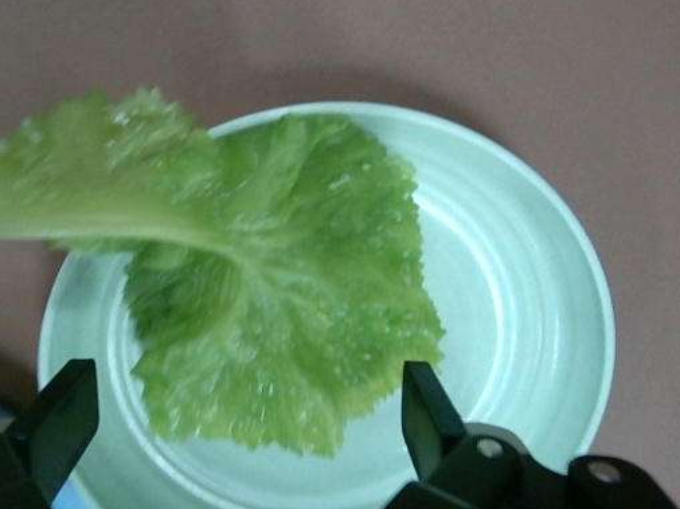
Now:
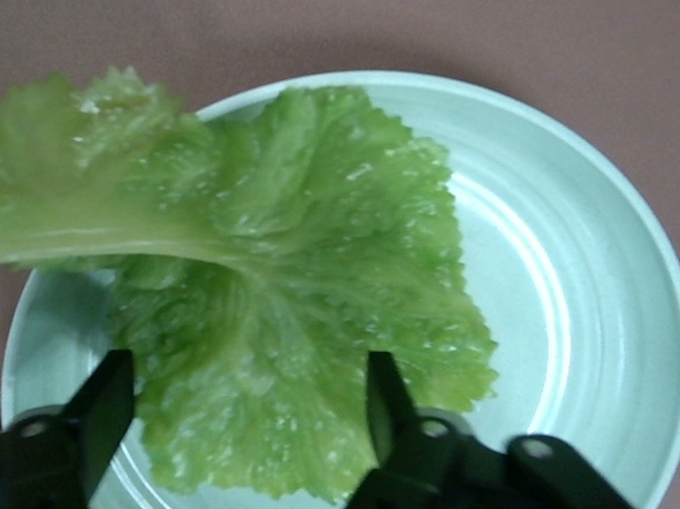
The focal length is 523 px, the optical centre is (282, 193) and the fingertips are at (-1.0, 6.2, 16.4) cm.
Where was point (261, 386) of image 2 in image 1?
[246, 356]
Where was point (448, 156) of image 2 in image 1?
[415, 172]
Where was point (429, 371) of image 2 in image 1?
[388, 350]
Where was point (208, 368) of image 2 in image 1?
[203, 339]
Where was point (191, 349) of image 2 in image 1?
[189, 322]
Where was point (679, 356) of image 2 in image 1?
[601, 350]
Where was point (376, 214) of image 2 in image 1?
[352, 218]
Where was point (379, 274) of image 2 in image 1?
[351, 269]
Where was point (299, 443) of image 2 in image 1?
[274, 405]
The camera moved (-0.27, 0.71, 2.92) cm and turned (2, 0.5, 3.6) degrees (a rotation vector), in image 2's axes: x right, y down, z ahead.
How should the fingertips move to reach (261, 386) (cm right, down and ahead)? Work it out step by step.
In image 1: (246, 356)
Lens distortion: small
Corrected for the turn = (246, 356) rotated by (-2, -0.5, -3.6) degrees = (252, 378)
Disparity in x = 252 - 261 = -9 px, too small to triangulate
Depth by eye ≈ 14.9 cm
Right of the camera = (x - centre x) * depth / focal length = (261 - 282) * 14.9 / 523 = -0.6 cm
Down from the camera = (y - centre y) * depth / focal length = (386 - 193) * 14.9 / 523 = 5.5 cm
From the fingertips = (right, down, depth) - fingertips = (-0.6, 5.5, 14.9) - (-1.0, 6.2, 16.4) = (0.4, -0.7, -1.5) cm
Would closing now pinch that exact spot? yes
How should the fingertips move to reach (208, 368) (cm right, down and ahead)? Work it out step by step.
In image 1: (203, 339)
Lens distortion: small
Corrected for the turn = (203, 339) rotated by (-2, -0.5, -3.6) degrees = (207, 364)
Disparity in y = 364 - 368 = -4 px, too small to triangulate
Depth by eye ≈ 14.5 cm
Right of the camera = (x - centre x) * depth / focal length = (208 - 282) * 14.5 / 523 = -2.1 cm
Down from the camera = (y - centre y) * depth / focal length = (368 - 193) * 14.5 / 523 = 4.9 cm
From the fingertips = (right, down, depth) - fingertips = (-2.1, 4.9, 14.5) - (-1.0, 6.2, 16.4) = (-1.1, -1.3, -1.9) cm
Would closing now pinch that exact spot? maybe
